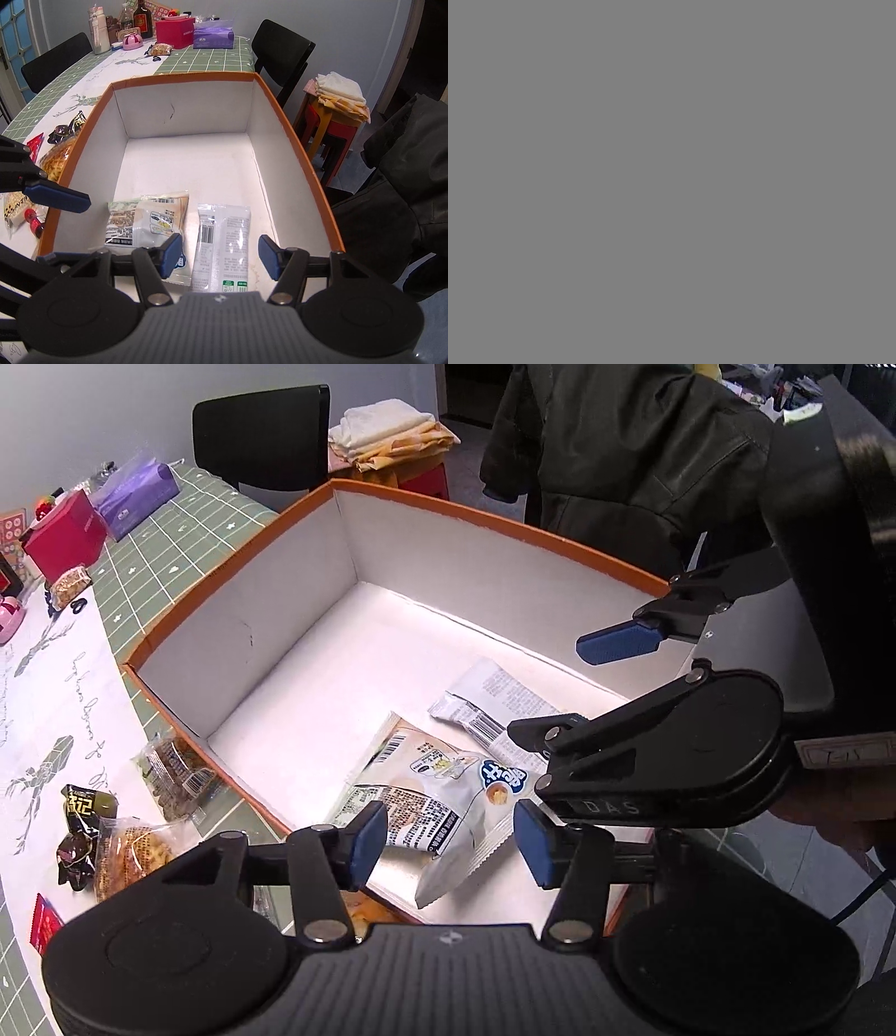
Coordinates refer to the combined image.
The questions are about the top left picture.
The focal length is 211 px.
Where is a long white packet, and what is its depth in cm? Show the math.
Pixel: (224, 241)
Opposite edges: (196, 247), (248, 249)
Apparent span = sqrt((248 - 196)^2 + (249 - 247)^2) = 52 px
Real span: about 5.7 cm
Distance = focal length * real span / apparent span = 211 * 5.7 / 52 = 23.1 cm
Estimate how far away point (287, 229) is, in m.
0.213
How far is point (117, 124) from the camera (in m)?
0.282
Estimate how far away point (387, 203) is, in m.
0.357
